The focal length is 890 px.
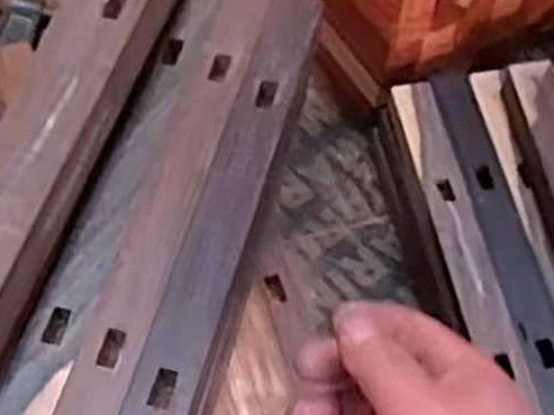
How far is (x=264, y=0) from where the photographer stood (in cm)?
53.1

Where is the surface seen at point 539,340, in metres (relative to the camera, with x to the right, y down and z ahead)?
(0.169, 0.087, 0.586)

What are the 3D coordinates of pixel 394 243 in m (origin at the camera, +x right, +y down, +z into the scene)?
(0.092, 0.029, 0.712)

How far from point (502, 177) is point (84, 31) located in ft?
1.090

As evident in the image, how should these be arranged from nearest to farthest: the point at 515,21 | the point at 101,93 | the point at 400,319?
the point at 400,319 → the point at 101,93 → the point at 515,21

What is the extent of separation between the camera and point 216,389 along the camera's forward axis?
1.634 feet

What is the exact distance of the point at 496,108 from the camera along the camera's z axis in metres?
0.680

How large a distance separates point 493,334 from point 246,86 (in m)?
0.236

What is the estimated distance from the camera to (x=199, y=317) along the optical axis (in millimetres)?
430

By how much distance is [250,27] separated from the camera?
521 mm

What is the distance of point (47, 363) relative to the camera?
41.7 centimetres

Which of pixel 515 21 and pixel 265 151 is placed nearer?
pixel 265 151

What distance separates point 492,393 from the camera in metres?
0.340

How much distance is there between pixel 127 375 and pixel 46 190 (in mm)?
95

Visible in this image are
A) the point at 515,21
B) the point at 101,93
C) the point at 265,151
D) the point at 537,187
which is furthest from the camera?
the point at 515,21

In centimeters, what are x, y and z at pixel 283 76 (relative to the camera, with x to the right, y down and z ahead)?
(0.3, -7.3, 50.6)

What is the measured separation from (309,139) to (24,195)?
0.400 meters

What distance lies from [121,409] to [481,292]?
289mm

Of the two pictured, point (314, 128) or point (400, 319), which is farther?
point (314, 128)

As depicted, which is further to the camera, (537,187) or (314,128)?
(314,128)

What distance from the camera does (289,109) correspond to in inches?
19.57

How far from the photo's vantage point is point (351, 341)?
0.356 meters

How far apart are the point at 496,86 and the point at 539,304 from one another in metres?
0.177
